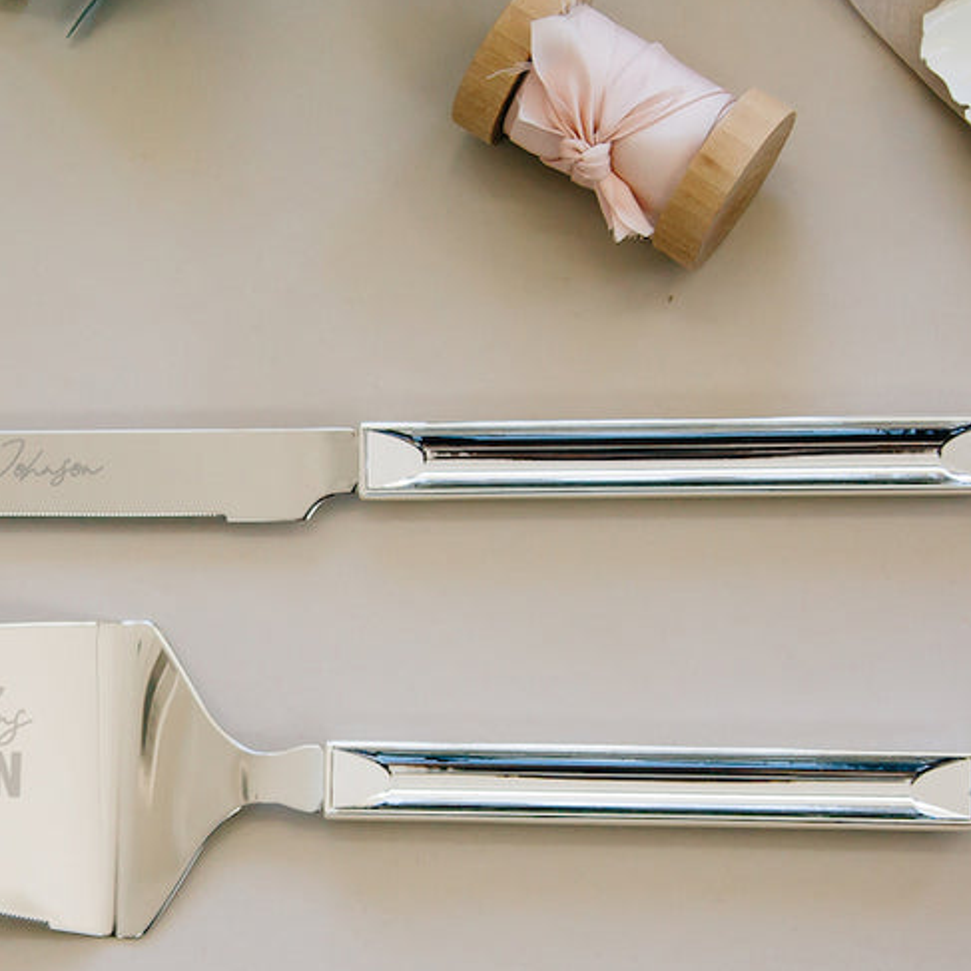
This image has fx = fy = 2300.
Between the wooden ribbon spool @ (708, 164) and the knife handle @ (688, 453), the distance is 6 centimetres.
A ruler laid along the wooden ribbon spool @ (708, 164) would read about 7 centimetres.
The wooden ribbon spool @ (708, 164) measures 4 centimetres across.
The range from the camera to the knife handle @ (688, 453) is 50 centimetres.
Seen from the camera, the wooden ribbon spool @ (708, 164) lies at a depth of 48 centimetres.
